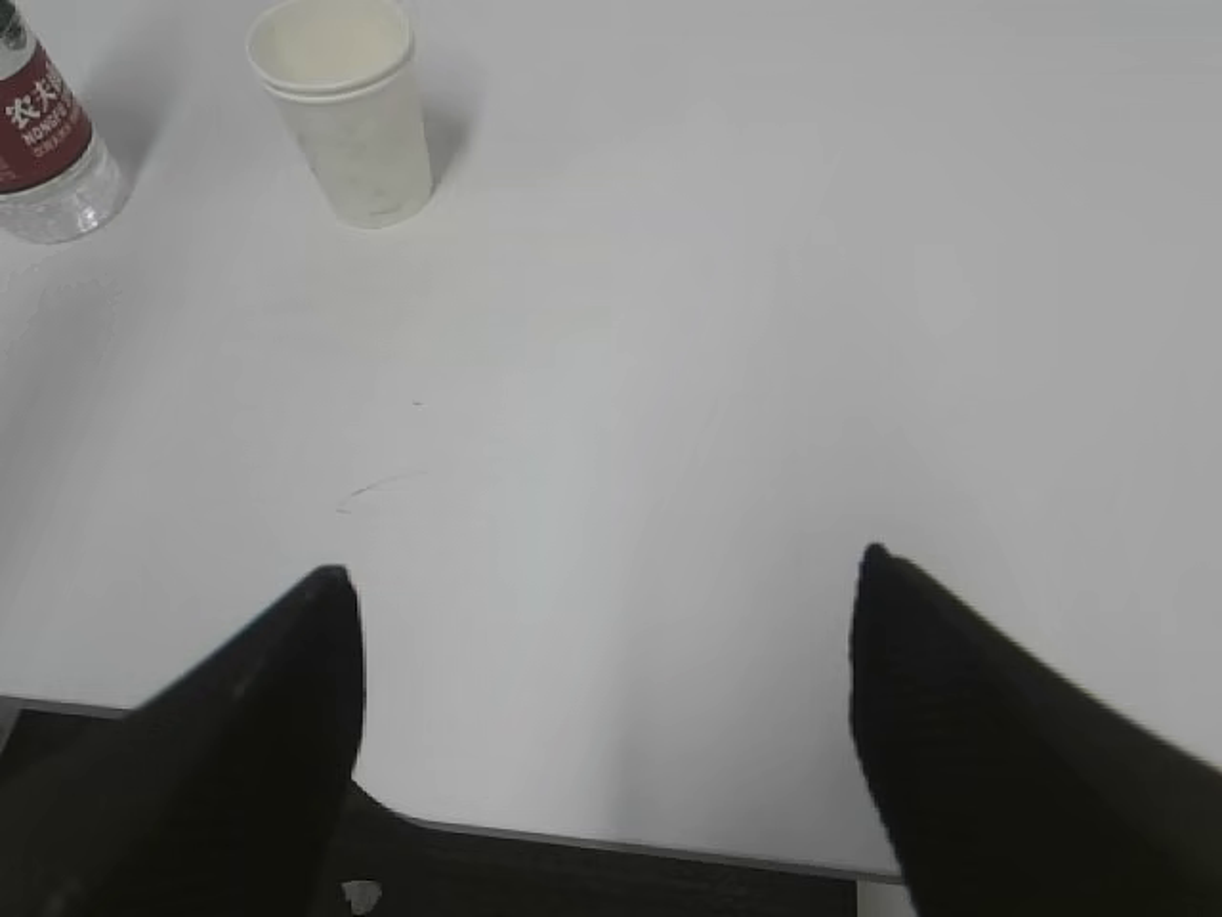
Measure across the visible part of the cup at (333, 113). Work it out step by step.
Physical span ~ 5.8 cm
Opposite edges: (285, 120), (420, 102)
Apparent span = sqrt((420 - 285)**2 + (120 - 102)**2) = 136 px
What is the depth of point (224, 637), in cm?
35.4
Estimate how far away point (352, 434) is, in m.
0.40
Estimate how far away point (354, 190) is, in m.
0.44
